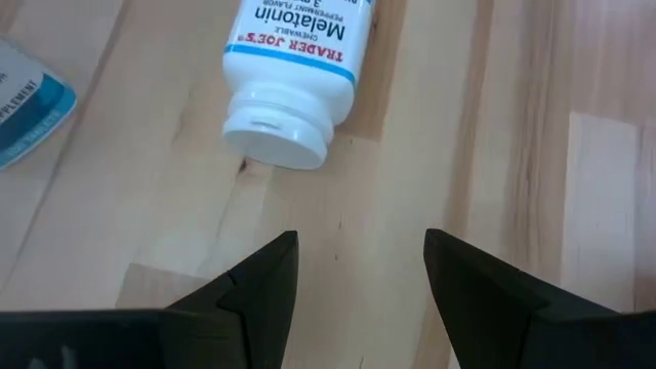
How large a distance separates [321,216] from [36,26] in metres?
0.158

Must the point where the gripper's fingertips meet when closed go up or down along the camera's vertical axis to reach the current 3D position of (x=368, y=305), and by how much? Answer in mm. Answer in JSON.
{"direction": "down", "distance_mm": 29}

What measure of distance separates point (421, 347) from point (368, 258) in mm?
41

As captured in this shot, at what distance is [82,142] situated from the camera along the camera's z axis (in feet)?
0.465

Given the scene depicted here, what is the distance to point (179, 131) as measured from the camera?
0.145 m

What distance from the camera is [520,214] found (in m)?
0.145

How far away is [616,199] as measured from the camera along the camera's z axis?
0.489 ft

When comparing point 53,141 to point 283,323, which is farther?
point 53,141

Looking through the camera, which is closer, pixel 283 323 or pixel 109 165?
pixel 283 323

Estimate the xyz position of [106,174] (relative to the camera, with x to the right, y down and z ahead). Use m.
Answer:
(-0.095, -0.006, 0.140)

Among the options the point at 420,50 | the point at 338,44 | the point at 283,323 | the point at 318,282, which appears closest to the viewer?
the point at 283,323

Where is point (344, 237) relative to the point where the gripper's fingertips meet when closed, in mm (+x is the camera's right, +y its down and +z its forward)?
(-4, 2, 30)

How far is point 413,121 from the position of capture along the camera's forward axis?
5.97 inches

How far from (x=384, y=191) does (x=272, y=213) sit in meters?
0.049

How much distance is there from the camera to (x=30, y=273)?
0.130 m

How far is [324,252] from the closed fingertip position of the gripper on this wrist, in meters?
0.032

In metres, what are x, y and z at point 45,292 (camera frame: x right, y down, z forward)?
(-0.112, 0.041, 0.129)

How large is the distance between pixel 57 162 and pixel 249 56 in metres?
0.098

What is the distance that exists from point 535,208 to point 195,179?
0.489 ft

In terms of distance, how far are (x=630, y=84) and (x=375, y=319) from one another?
16.8cm

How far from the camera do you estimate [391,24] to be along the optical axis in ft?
0.530

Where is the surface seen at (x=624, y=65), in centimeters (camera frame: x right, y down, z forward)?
(14.6, -6.1, 16.4)

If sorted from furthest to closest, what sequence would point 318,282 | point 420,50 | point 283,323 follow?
1. point 420,50
2. point 318,282
3. point 283,323

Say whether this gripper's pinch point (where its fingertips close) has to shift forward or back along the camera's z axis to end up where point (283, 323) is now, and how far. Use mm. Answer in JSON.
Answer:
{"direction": "back", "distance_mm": 25}

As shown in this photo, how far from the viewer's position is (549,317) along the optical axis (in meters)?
0.055

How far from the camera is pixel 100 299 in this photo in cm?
12.9

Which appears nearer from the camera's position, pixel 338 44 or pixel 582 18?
pixel 338 44
